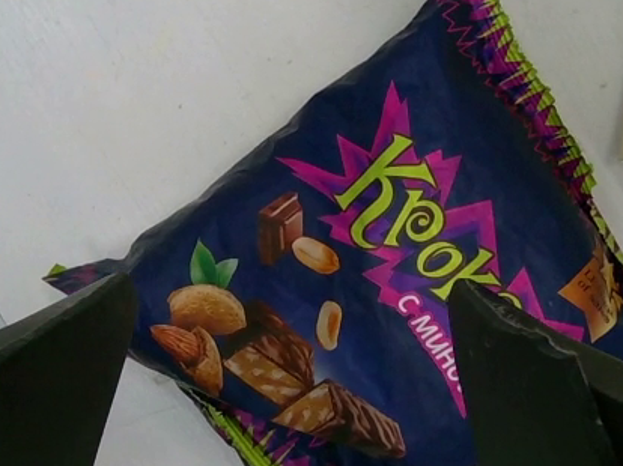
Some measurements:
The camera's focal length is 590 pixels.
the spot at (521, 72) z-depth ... 9.8 inches
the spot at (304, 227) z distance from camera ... 8.9 inches
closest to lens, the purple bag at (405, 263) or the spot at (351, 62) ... The purple bag at (405, 263)
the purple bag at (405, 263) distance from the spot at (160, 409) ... 6.0 inches
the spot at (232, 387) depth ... 8.8 inches
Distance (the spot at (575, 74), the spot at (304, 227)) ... 6.2 inches
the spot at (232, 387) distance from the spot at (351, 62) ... 6.4 inches
